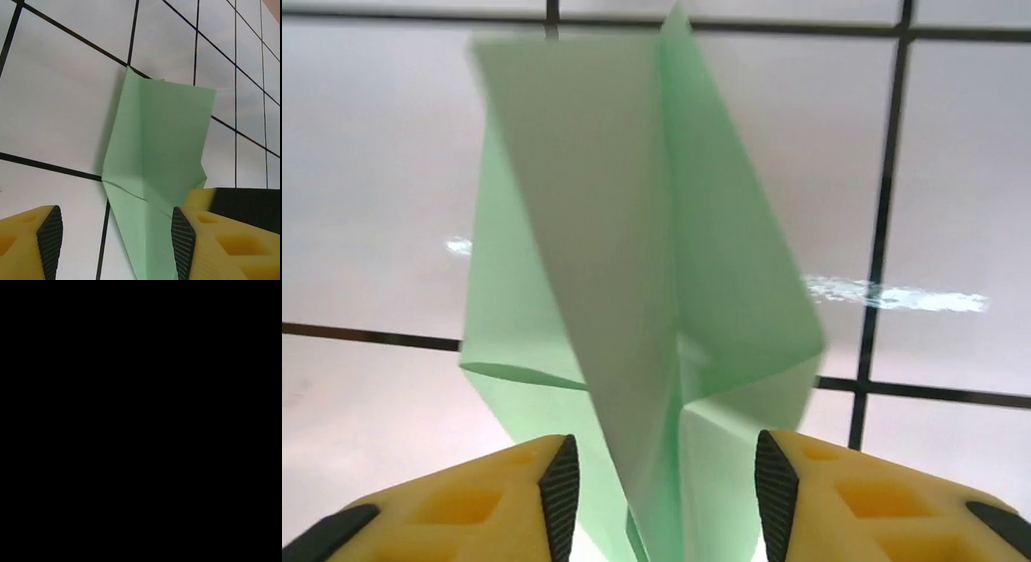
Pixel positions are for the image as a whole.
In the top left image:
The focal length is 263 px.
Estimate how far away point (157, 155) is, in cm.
21.8
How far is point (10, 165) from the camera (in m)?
0.153
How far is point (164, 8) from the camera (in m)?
0.279
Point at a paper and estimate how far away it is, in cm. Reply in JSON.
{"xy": [161, 128], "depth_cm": 21.7}
